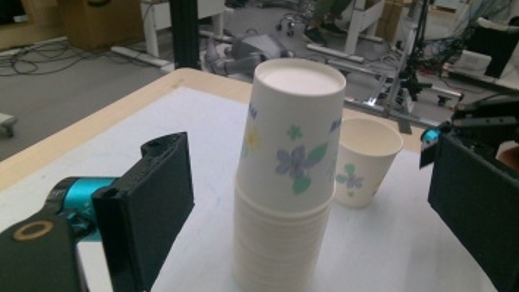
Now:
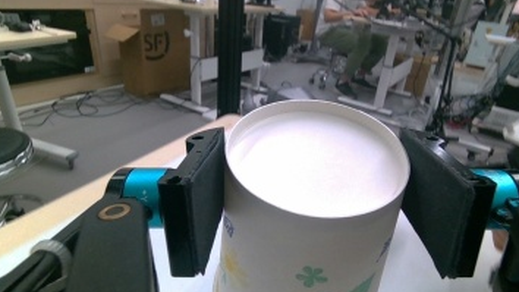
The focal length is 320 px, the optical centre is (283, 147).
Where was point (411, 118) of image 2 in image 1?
[383, 64]
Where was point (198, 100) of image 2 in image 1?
[155, 52]
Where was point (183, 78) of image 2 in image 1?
[136, 27]
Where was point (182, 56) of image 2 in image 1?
[131, 1]
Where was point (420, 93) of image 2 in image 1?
[391, 38]
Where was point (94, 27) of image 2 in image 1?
out of view
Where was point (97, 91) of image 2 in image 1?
[35, 45]
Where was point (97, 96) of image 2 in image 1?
[35, 50]
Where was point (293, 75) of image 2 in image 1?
[259, 21]
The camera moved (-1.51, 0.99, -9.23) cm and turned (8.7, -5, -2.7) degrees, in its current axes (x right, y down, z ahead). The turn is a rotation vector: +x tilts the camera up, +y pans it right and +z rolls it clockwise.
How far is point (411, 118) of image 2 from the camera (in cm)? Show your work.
Same point in image 1: (383, 64)
Lens distortion: small
Without the rotation = (383, 64) rotated by (-8.7, 5, 2.7) degrees = (414, 118)
Shift in x = 414 - 411 = 3 px, too small to triangulate
Estimated depth ≈ 261.3 cm
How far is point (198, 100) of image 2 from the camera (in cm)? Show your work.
Same point in image 1: (155, 52)
Lens distortion: small
Without the rotation = (155, 52) rotated by (-8.7, 5, 2.7) degrees = (193, 100)
Shift in x = 193 - 198 = -5 px, too small to triangulate
Estimated depth ≈ 235.0 cm
